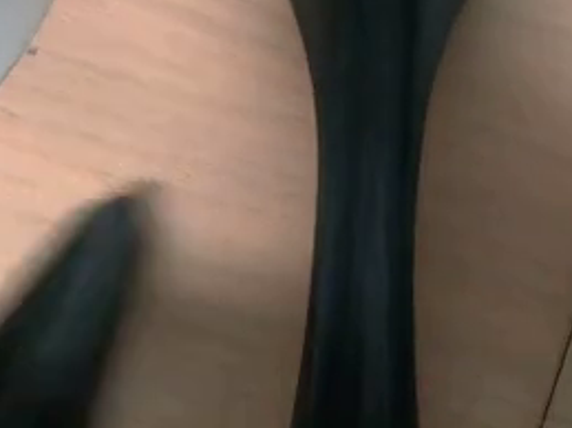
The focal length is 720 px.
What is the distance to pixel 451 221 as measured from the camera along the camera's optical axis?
13.4cm

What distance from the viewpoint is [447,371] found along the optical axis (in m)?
0.127

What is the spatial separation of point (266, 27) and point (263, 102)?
0.67 inches

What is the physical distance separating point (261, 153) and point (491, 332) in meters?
0.056

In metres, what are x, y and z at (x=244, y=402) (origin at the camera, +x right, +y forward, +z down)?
(-0.007, 0.129, 0.034)

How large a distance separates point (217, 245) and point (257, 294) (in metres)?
0.012

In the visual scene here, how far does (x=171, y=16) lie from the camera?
0.506ft

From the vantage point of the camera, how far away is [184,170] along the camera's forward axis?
5.69 inches

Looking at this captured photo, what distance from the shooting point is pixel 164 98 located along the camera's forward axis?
0.149m

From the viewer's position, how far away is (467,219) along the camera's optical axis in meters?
0.134

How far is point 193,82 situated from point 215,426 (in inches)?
2.70

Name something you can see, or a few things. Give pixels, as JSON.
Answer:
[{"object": "handle", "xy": [363, 223]}]

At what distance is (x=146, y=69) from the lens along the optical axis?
5.96 inches

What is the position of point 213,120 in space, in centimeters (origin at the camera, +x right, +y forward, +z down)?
(-1.4, 14.7, -1.9)

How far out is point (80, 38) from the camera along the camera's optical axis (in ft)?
0.508
